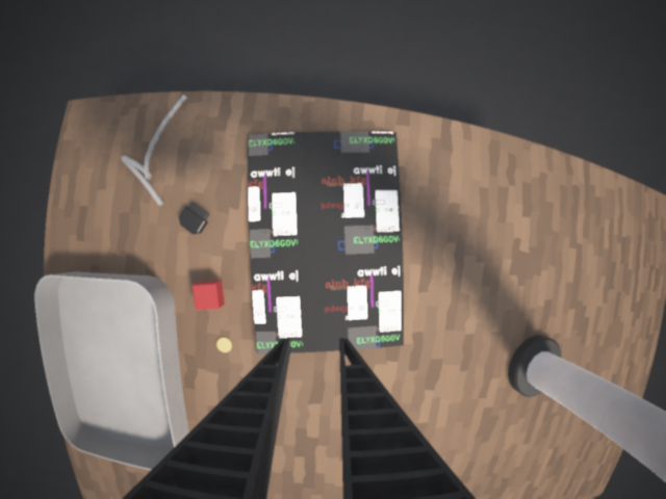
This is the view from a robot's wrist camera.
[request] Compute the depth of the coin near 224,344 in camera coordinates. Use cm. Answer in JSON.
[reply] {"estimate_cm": 35.4}
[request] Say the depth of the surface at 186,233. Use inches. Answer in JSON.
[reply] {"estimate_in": 13.8}
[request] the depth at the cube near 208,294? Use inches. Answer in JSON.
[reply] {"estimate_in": 12.8}
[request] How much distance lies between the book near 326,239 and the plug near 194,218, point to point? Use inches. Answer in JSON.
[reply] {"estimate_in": 5.9}
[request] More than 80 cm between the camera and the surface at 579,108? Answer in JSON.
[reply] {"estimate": true}
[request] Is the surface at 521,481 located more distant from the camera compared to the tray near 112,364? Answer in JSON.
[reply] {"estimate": true}
